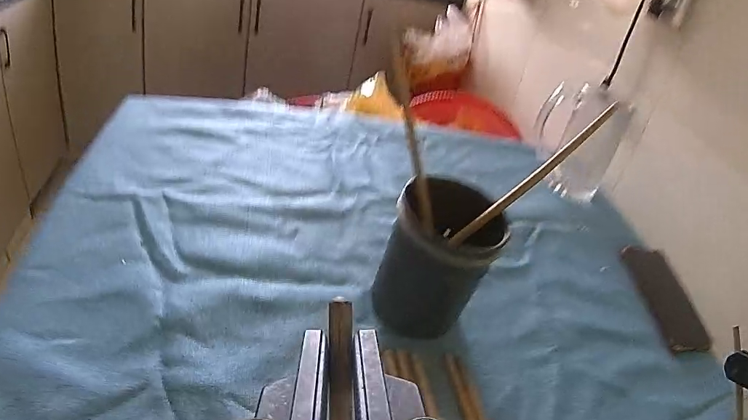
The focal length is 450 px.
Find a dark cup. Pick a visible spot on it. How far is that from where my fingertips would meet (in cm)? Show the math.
Where the fingertips would meet: pixel (340, 344), depth: about 13.1 cm
Dark cup: pixel (423, 289), depth: about 30.7 cm
Ahead = object depth - fingertip depth = 30.7 - 13.1 = 17.6 cm
Right of the fingertips: about 5.7 cm
Down from the fingertips: about 0.8 cm
Distance = sqrt(ahead^2 + right^2 + down^2) = sqrt(17.6^2 + 5.7^2 + 0.8^2) = 18.5 cm
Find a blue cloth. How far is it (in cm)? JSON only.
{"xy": [204, 233], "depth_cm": 38.6}
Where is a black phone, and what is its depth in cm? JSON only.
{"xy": [681, 328], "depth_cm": 38.3}
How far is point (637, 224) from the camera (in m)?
0.653
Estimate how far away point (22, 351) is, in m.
0.252
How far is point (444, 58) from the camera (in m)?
1.261
